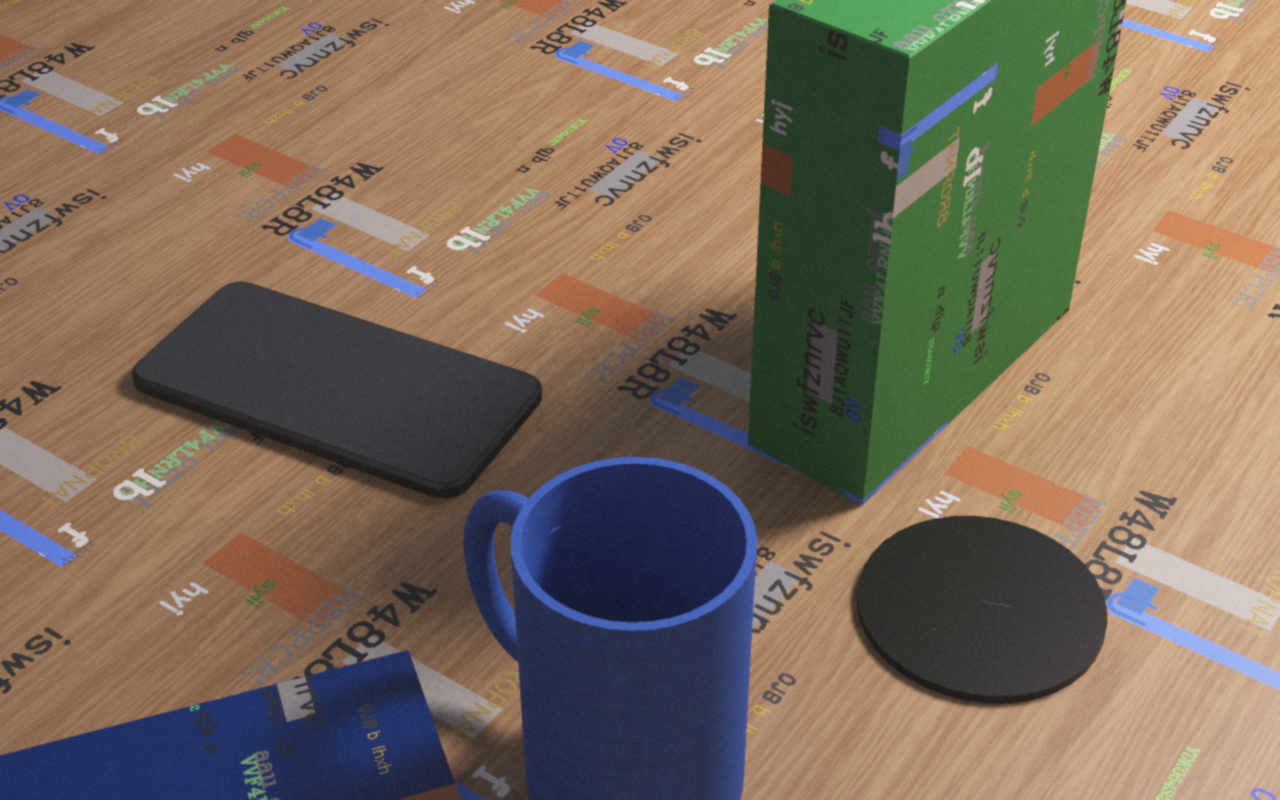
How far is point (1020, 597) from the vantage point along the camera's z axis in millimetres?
669

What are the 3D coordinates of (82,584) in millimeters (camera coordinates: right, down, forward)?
(-204, 67, 680)

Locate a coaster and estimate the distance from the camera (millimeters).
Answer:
(982,609), 664 millimeters

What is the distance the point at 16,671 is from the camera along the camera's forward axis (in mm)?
648

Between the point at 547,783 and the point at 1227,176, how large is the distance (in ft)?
1.604

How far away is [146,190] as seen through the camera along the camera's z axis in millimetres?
876

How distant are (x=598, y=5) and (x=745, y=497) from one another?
1.300 feet

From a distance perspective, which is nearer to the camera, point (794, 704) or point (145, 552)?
point (794, 704)

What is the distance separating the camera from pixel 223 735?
2.002 feet

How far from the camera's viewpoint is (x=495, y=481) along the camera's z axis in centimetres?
72.2

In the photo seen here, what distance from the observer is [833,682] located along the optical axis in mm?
643

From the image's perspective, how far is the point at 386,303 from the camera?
80.9 centimetres

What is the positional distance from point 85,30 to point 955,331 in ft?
1.743

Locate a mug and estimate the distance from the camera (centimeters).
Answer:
[615, 675], 52.9 centimeters

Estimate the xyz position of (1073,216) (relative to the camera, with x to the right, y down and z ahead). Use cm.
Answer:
(17.7, -7.5, 76.0)

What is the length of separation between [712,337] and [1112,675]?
0.760ft

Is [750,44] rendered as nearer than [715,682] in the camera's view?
No

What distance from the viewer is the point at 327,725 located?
613mm

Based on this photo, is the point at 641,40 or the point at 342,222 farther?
the point at 641,40
